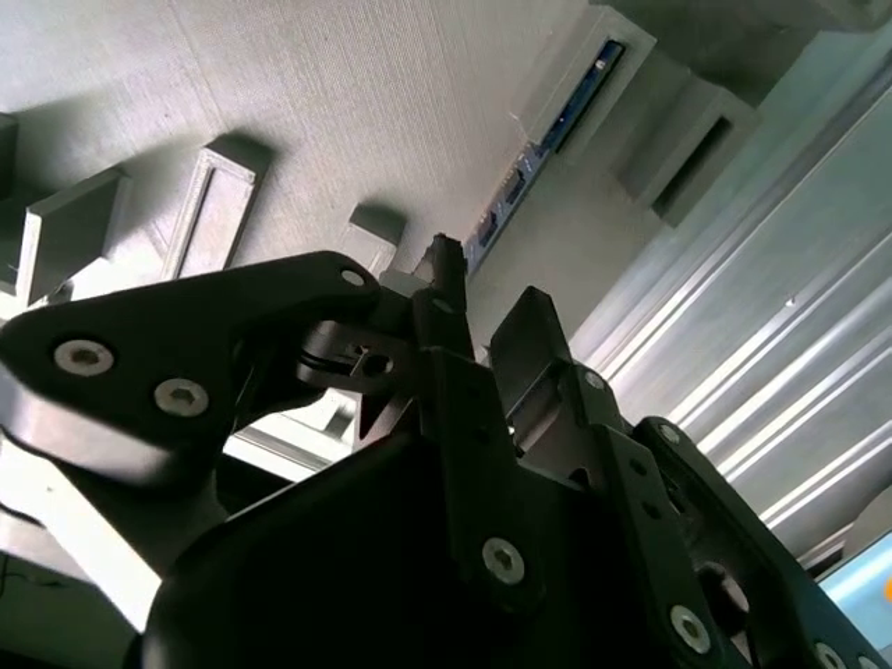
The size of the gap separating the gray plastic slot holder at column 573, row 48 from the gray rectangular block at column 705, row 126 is 2cm.
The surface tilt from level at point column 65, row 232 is 88 deg.
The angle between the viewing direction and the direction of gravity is 32 deg.
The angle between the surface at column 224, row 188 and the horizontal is 6 deg.
